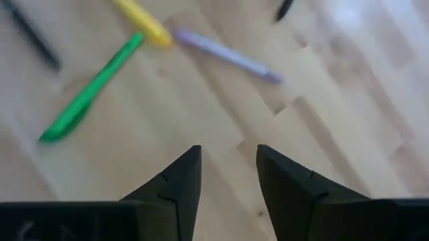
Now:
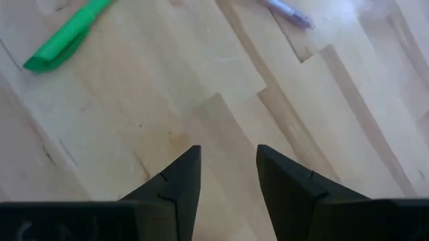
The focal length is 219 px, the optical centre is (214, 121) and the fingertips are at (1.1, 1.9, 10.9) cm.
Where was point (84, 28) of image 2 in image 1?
[87, 103]
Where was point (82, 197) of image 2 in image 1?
out of view
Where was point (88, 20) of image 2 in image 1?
[90, 96]
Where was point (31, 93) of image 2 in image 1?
[45, 161]
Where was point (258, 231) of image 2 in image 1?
out of view
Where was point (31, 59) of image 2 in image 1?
[45, 134]
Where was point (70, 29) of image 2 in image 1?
[77, 105]
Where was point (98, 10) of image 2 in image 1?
[98, 87]
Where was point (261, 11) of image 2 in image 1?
[237, 74]
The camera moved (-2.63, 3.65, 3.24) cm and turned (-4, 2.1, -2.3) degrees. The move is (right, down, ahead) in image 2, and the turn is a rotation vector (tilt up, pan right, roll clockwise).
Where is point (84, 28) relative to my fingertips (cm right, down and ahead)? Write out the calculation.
Same point in image 1: (87, 103)
Lens distortion: small
Corrected for the turn = (87, 103) rotated by (4, -2.1, 2.3) degrees = (76, 81)
Disparity in y = 81 − 28 = 53 px
Pixels from centre = 81 − 121 = -40 px
Depth = (focal length × move down − pixels from centre × move ahead) ÷ disparity = (219 × 3.65 − (-40) × 3.24) ÷ 53 = (799.35 − (-129.6)) ÷ 53 = 928.95 ÷ 53 = 17.5 cm
Right of the camera ≈ -10.6 cm
Down from the camera ≈ -7.5 cm
From the fingertips = (right, down, depth) − fingertips = (-10.6, -7.5, 17.5) − (1.1, 1.9, 10.9) = (-11.7, -9.4, 6.6) cm
Between the fingers? no
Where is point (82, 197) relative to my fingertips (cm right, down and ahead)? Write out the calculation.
Same point in image 1: out of view, so can't triangulate
Depth by eye ≈ 17.3 cm
Right of the camera = (x − centre x) × depth ÷ focal length = (82 − 214) × 17.3 ÷ 219 = -10.4 cm
Down from the camera = (y − centre y) × depth ÷ focal length = (197 − 121) × 17.3 ÷ 219 = 6.0 cm
From the fingertips = (right, down, depth) − fingertips = (-10.4, 6.0, 17.3) − (1.1, 1.9, 10.9) = (-11.5, 4.1, 6.4) cm
Between the fingers? no
